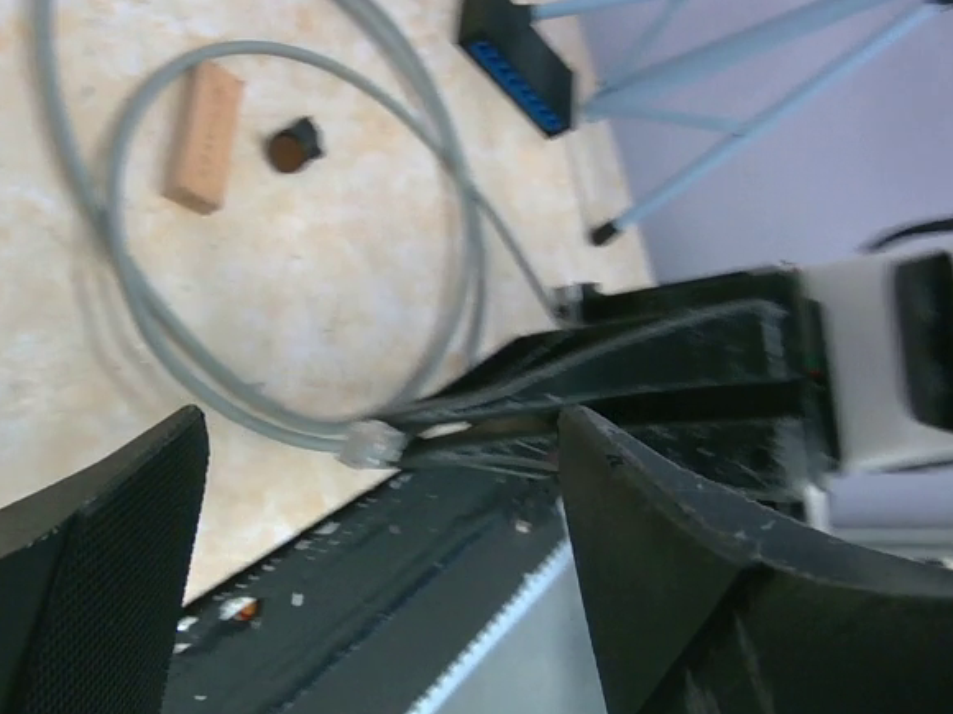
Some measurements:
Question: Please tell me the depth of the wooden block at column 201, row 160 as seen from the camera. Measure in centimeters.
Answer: 34.2 cm

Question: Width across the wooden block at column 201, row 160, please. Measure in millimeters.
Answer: 27 mm

